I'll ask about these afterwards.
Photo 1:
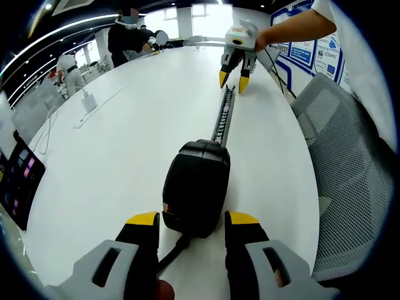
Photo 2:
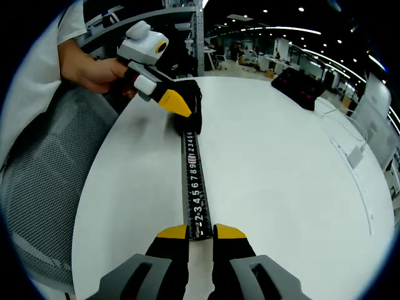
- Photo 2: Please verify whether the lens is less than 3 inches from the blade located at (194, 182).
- nope
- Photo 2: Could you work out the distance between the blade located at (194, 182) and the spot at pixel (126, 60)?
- 8.9 inches
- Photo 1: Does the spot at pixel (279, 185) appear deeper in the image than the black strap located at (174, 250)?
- yep
